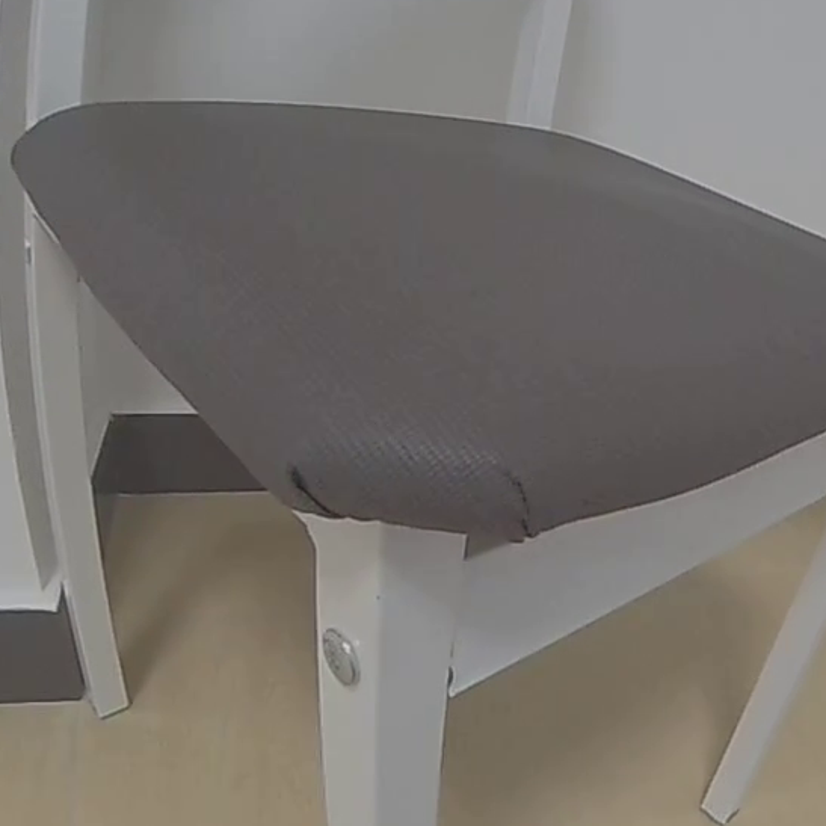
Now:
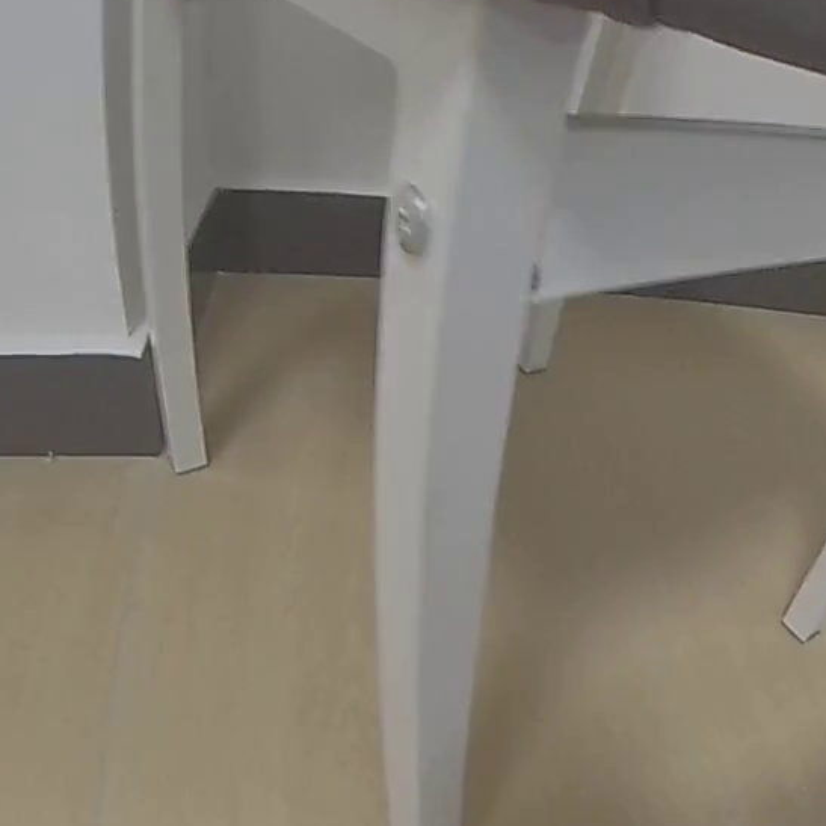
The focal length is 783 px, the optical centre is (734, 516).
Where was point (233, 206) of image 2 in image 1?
[129, 431]
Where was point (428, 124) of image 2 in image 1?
[346, 591]
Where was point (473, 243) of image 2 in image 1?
[395, 677]
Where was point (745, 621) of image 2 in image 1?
[665, 811]
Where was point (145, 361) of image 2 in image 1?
[61, 612]
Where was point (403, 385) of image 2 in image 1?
[347, 766]
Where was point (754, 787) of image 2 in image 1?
out of view
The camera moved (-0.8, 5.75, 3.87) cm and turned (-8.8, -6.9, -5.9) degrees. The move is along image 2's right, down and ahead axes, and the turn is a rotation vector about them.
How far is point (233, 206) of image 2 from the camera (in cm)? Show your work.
In image 1: (129, 431)
Lens distortion: too large to triangulate
Depth: about 64.9 cm
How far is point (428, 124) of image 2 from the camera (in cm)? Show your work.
In image 1: (346, 591)
Lens distortion: too large to triangulate
Depth: about 13.4 cm
